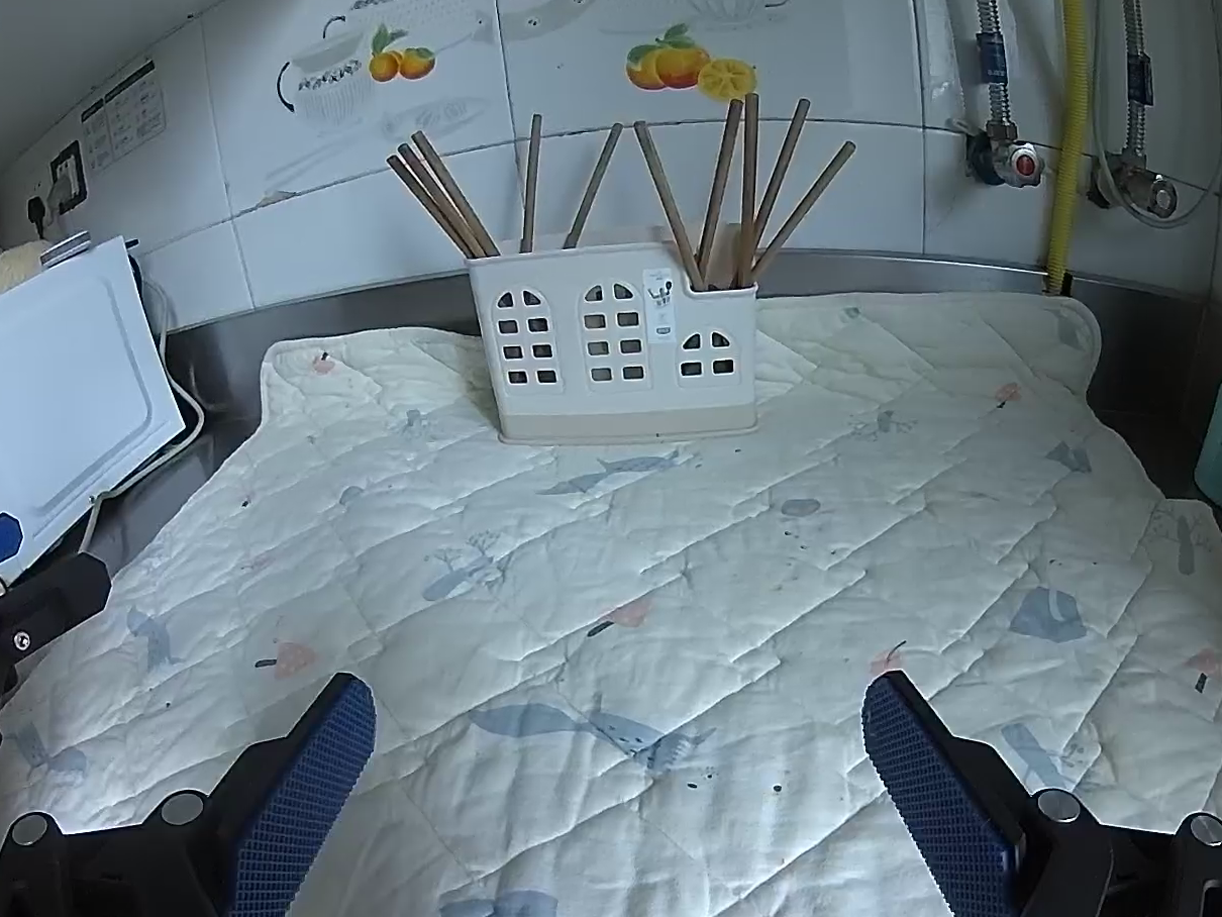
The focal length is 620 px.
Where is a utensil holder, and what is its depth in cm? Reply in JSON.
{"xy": [602, 345], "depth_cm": 40.8}
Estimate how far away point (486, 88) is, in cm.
41.9
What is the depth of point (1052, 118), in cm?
33.3
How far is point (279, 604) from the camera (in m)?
0.327
